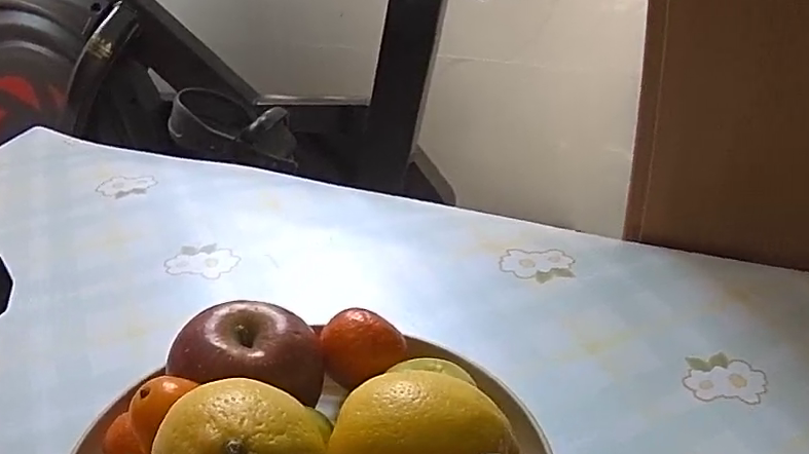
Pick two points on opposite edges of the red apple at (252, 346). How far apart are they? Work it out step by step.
Physical size ≈ 6.1 cm
Opposite edges: (179, 331), (322, 361)
Size in pixels = √((322 - 179)² + (361 - 331)²) = 146 px
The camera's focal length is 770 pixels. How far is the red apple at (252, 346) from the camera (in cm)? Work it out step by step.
Distance = focal length · physical size / size in pixels = 770 · 6.1 / 146 = 32.2 cm
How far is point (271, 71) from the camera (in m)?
1.242
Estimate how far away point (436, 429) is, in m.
0.241
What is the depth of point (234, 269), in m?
0.463
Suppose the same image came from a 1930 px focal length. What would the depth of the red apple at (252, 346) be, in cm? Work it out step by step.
Distance = focal length · physical size / size in pixels = 1930 · 6.1 / 146 = 80.6 cm
